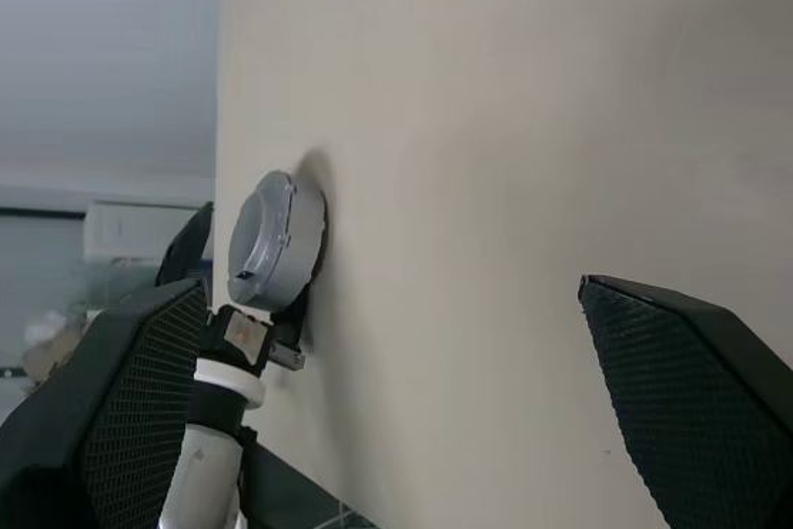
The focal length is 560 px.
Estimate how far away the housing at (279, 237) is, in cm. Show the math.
Real size: about 8.9 cm
Edges: (261, 311), (295, 174)
Size in the image = sqrt((295 - 261)^2 + (311 - 174)^2) = 141 px
Depth = focal length * real size / size in the image = 560 * 8.9 / 141 = 35.3 cm
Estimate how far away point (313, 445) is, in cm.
35.6
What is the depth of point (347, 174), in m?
0.328
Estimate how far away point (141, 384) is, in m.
0.071
